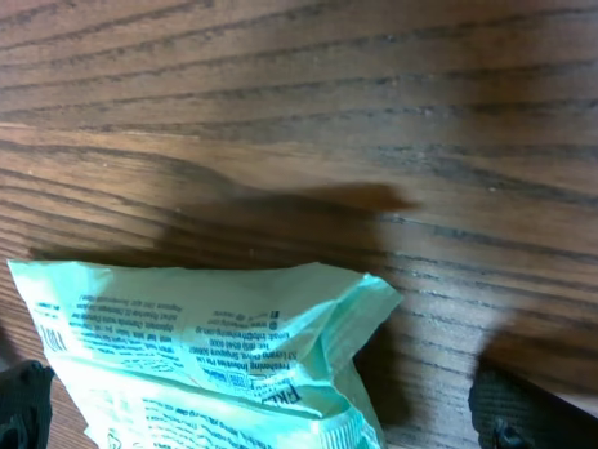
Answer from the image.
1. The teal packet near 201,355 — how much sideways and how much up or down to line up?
left 16 mm, then up 8 mm
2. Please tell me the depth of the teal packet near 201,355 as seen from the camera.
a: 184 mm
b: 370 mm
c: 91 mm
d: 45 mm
c
